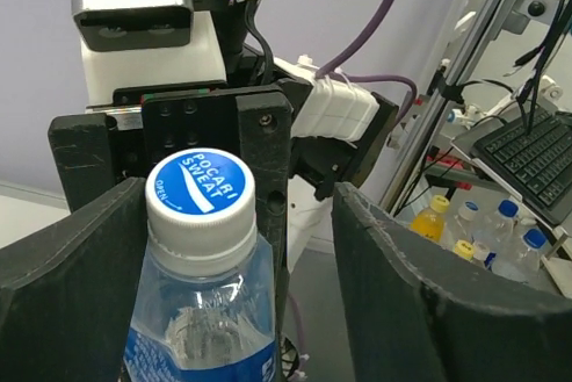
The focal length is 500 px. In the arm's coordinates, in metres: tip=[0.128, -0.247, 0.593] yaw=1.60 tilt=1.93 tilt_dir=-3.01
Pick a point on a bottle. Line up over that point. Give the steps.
Bottle: pixel (200, 352)
Going straight down, the gripper lands at: (239, 189)
Gap right in the picture ≈ -0.001 m
Gap up in the picture ≈ -0.030 m
Picture right, in the arm's axes = (cos(yaw), sin(yaw)) = (cos(1.60), sin(1.60)) = (-0.029, 1.000)
Picture up, in the arm's axes = (-sin(yaw), cos(yaw)) = (-1.000, -0.029)
Move = gap right × picture right + gap up × picture up = -0.001 × (-0.029, 1.000) + (-0.030) × (-1.000, -0.029) = (0.030, 0.000) m
Target = tip + move = (0.128, -0.247) + (0.030, 0.000) = (0.158, -0.247) m
Length of the move = √(0.030² + 0.000²) = 0.030 m
Lined up before moving (within 0.02 m)? 0.030 ≥ 0.02, so no
